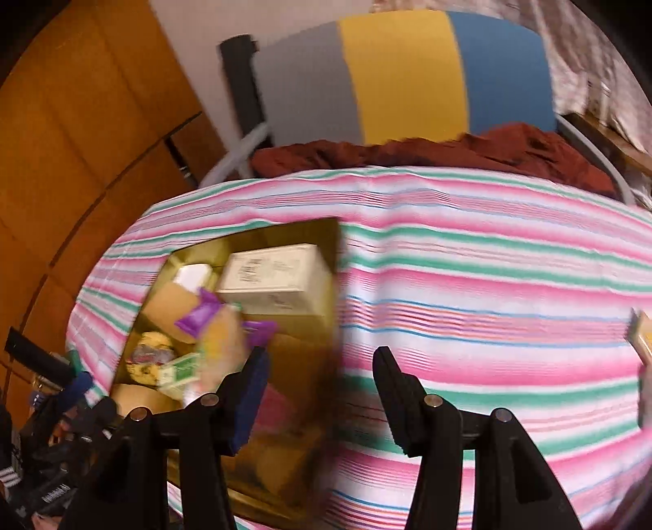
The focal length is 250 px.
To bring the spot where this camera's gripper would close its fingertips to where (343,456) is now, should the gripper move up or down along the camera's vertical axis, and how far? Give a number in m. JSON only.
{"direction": "down", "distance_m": 0.097}

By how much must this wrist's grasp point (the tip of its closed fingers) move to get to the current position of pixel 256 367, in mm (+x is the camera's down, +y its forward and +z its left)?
(-3, -33, 27)

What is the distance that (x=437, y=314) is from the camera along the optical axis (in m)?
0.21

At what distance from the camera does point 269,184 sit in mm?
438

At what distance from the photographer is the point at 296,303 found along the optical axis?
225 mm

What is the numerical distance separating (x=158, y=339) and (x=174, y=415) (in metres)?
0.23

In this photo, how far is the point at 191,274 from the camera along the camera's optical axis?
330mm

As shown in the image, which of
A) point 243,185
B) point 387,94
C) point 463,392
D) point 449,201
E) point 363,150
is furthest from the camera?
point 387,94

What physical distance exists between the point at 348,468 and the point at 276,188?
1.390ft

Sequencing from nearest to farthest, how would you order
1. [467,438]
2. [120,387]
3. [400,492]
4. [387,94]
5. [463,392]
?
[467,438] < [400,492] < [463,392] < [120,387] < [387,94]

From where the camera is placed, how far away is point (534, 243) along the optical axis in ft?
0.72

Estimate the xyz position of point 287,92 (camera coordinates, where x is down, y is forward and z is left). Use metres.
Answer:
(-0.719, 0.732, 0.122)

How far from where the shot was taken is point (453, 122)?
62.0 centimetres

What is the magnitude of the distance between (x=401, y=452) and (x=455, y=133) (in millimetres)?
899

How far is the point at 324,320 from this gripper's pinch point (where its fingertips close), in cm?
11.5

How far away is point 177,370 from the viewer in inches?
8.51

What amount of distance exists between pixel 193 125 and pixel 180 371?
1.32 m

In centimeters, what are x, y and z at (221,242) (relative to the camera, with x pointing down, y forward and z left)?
(-5.5, 30.6, 12.9)

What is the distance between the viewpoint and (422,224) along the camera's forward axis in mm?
279

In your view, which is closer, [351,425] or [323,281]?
[351,425]

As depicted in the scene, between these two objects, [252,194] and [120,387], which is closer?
[120,387]

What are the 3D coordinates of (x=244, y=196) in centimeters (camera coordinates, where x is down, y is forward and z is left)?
(-17.2, 45.1, 14.7)

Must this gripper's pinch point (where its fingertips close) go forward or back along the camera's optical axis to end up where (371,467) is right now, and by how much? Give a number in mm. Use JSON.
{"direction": "forward", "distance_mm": 20}

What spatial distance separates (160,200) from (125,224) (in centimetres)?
21.8

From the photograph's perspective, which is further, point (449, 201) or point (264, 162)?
point (264, 162)

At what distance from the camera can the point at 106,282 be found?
1.639 feet

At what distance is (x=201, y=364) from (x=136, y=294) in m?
0.35
